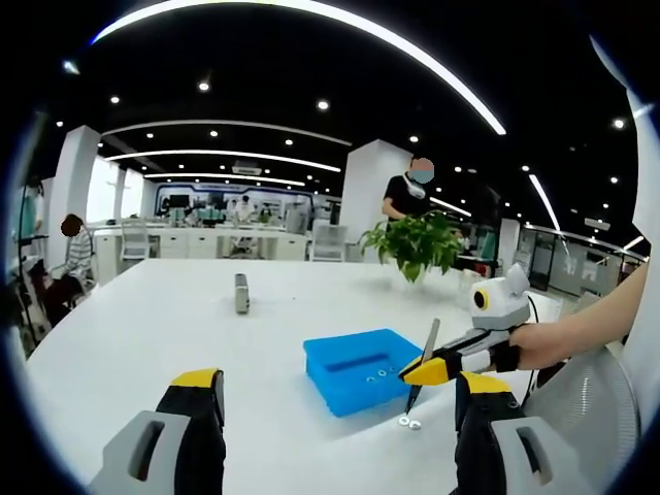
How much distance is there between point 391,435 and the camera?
7.72 inches

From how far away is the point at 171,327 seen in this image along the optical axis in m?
0.33

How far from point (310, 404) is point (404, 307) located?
48.4 cm

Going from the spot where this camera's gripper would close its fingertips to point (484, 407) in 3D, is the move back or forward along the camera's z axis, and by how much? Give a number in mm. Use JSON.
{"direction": "back", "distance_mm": 56}

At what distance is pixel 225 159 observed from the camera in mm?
4454

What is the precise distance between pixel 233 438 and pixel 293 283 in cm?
62.9

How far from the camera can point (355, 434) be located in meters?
0.20

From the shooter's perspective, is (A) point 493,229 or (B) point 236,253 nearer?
(A) point 493,229

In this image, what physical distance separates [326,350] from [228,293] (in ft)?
1.31

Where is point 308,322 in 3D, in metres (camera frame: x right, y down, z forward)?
(-0.074, 0.124, 0.484)

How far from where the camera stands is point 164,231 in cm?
197.3

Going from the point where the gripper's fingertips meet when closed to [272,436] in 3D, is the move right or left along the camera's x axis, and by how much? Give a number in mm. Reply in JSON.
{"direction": "left", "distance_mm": 79}

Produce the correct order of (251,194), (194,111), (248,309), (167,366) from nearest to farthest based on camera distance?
(167,366)
(248,309)
(194,111)
(251,194)

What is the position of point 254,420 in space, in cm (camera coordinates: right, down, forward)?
(-10.2, 17.8, 19.4)

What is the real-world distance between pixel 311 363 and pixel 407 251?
0.58m

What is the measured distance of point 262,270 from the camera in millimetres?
888

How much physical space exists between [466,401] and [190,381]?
0.13 metres

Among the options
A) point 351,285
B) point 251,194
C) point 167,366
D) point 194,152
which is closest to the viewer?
point 167,366

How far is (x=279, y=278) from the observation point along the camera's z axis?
0.81 m

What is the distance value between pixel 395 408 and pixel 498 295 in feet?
0.65

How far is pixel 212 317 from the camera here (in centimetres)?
41.9

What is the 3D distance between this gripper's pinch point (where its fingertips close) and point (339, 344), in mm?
224

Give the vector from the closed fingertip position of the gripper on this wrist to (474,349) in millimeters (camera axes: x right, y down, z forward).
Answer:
(140, 29, 75)

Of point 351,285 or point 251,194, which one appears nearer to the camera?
point 351,285

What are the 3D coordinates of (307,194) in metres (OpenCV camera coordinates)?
(-0.837, -1.839, 5.158)

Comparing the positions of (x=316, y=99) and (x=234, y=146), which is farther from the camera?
(x=234, y=146)

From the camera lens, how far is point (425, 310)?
2.114ft
